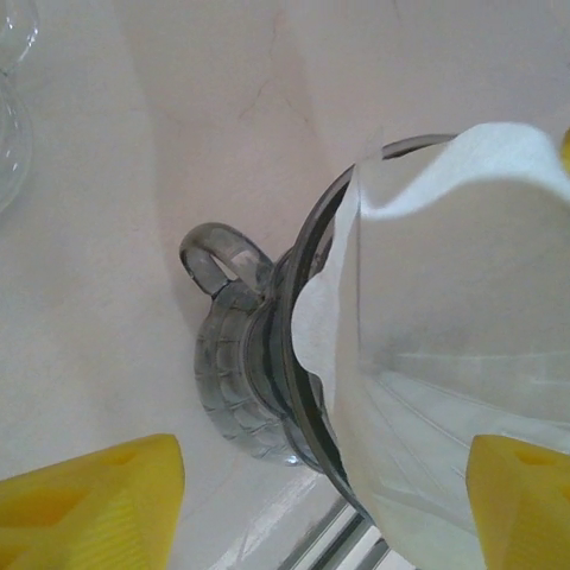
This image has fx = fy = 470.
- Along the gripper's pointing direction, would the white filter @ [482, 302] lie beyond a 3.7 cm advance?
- yes
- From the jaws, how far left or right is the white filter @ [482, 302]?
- 2.0 in right
